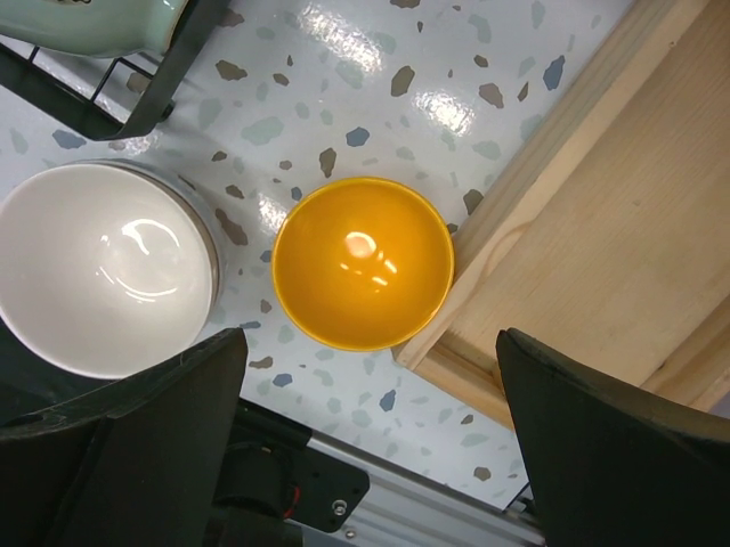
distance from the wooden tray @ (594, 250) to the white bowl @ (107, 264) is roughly 0.36 meters
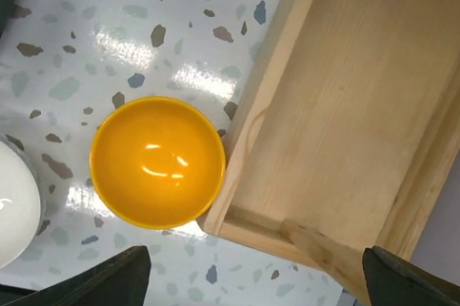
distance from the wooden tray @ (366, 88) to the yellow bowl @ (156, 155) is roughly 0.24 meters
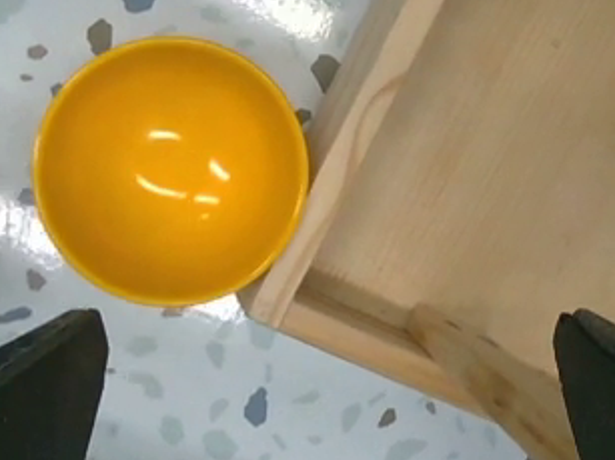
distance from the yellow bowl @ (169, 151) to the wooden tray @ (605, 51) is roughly 0.24 meters
